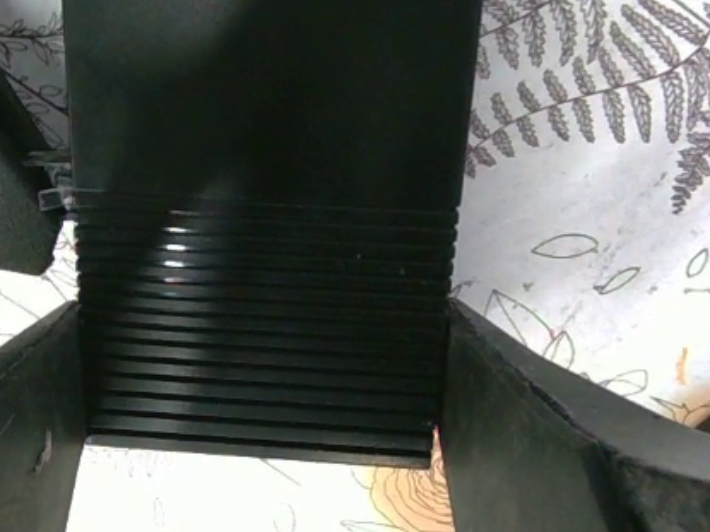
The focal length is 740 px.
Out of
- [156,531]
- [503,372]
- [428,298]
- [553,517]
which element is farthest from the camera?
[156,531]

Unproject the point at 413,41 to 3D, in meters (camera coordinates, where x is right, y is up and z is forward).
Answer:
(0.008, 0.033, 0.111)

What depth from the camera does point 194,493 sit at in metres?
0.18

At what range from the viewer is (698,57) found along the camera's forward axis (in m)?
0.14

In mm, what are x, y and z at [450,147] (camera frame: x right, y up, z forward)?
(14, 18, 116)

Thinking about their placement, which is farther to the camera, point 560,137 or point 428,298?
point 560,137

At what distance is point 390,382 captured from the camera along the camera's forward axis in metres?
0.13

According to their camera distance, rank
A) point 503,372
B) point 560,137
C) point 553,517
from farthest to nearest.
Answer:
point 560,137 > point 503,372 > point 553,517

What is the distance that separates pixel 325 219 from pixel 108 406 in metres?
0.05

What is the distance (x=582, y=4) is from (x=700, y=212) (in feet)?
0.16

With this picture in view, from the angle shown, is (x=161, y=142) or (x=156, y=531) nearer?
(x=161, y=142)

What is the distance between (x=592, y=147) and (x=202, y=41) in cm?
7.9

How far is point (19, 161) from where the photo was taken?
0.404 feet

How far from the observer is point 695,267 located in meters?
0.16

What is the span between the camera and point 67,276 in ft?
0.51

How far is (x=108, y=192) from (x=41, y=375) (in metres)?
0.03

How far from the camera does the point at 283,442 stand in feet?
0.45

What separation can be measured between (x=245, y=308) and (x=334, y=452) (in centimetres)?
3.2

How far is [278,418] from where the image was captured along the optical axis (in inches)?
5.27

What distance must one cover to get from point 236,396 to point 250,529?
0.06m

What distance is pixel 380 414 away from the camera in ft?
0.44

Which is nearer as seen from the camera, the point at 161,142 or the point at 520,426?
the point at 520,426

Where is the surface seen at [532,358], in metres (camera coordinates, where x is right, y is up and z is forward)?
(0.026, -0.013, 0.113)
